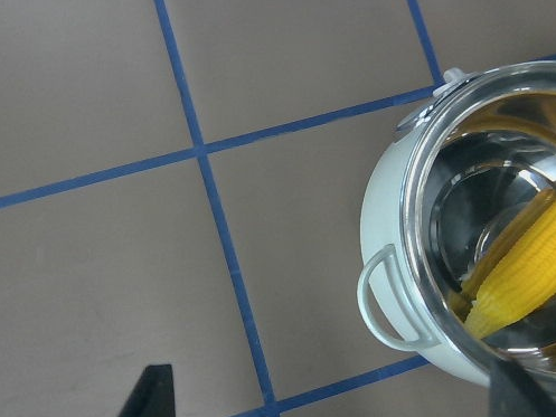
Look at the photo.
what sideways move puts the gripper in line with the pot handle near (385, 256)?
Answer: right by 55 millimetres
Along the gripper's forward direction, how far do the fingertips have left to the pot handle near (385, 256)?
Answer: 194 millimetres
